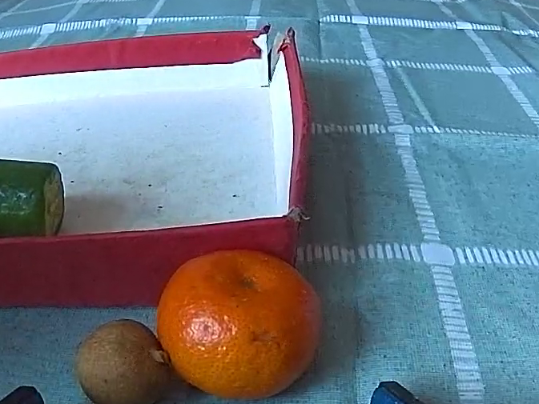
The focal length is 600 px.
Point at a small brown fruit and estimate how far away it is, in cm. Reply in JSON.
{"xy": [123, 367], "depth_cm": 15.2}
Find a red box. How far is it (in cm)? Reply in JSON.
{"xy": [176, 143], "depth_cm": 28.5}
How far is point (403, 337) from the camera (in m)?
0.177
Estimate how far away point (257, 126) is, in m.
0.292
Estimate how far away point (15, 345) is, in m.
0.187
